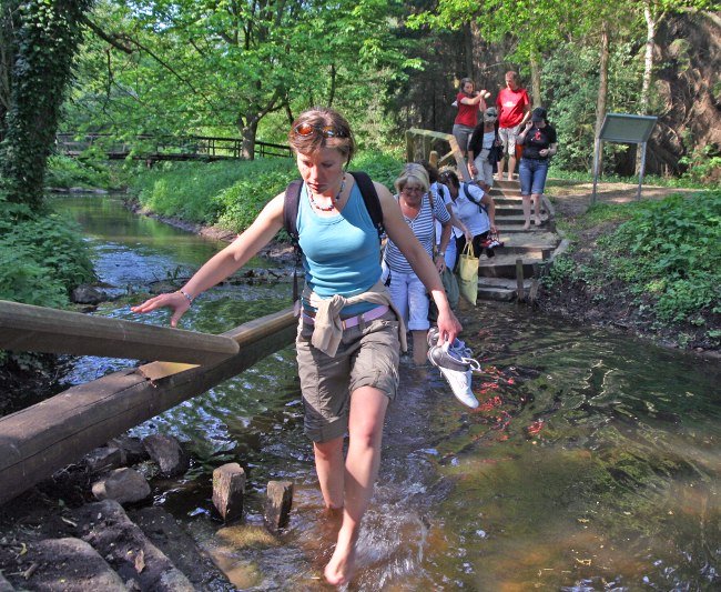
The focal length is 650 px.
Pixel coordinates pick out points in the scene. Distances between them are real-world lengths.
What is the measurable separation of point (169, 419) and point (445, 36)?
22980 millimetres

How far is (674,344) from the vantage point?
7.74m

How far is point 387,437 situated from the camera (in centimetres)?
502

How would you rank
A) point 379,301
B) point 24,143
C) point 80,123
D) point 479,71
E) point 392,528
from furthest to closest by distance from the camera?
point 479,71, point 80,123, point 24,143, point 392,528, point 379,301

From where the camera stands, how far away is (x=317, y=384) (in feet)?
10.6

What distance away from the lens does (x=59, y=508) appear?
10.9 ft

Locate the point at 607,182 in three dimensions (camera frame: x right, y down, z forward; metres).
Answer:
(6.48, -2.97, 17.14)

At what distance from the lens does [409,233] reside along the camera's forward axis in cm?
327

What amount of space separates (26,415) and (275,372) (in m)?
3.42

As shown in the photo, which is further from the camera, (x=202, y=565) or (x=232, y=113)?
(x=232, y=113)

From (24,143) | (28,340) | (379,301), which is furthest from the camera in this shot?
(24,143)

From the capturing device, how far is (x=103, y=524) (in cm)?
314

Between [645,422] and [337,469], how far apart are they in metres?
2.99

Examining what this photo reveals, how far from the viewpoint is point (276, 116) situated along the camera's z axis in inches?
1564

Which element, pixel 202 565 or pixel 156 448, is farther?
pixel 156 448

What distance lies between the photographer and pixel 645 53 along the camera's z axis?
22.9 metres

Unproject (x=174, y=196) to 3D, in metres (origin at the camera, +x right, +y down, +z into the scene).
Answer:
(-7.13, -3.83, 25.06)

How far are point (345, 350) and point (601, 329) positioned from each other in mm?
6252

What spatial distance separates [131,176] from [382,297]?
31890 mm

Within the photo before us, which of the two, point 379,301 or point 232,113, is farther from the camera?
point 232,113

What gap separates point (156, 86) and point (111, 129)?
2.05 m

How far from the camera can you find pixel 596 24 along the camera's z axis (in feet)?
66.6

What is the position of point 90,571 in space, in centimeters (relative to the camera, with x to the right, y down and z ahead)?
(-107, 109, 260)
